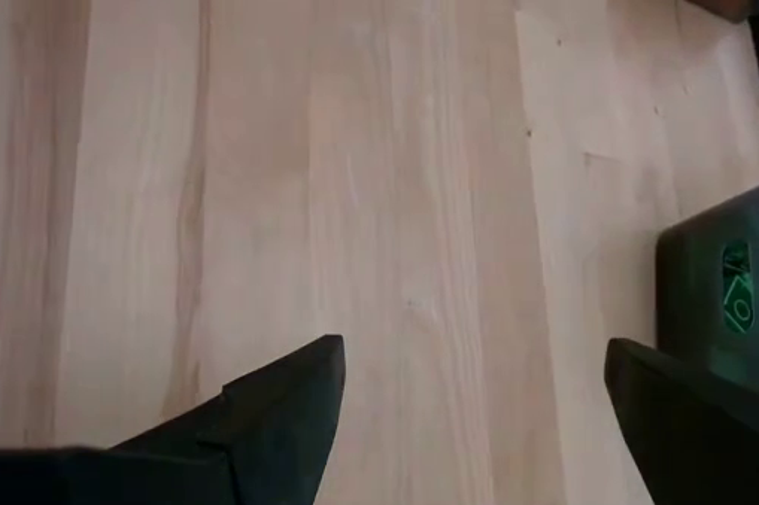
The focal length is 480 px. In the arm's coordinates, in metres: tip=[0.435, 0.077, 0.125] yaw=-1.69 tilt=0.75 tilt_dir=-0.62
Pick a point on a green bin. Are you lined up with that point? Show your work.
Green bin: pixel (755, 319)
Going straight down, the gripper lands at: (344, 380)
Gap right in the image ≈ 0.223 m
Gap up in the image ≈ 0.037 m
Image right, in the arm's axes = (cos(yaw), sin(yaw)) = (cos(-1.69), sin(-1.69)) = (-0.119, -0.993)
Image up, in the arm's axes = (-sin(yaw), cos(yaw)) = (0.993, -0.119)
Move = gap right × image right + gap up × image up = 0.223 × (-0.119, -0.993) + 0.037 × (0.993, -0.119) = (0.010, -0.226) m
Target = tip + move = (0.435, 0.077) + (0.010, -0.226) = (0.445, -0.149) m
Length of the move = √(0.010² + (-0.226)²) = 0.226 m
Lined up (within 0.02 m)? 0.226 ≥ 0.02, so no
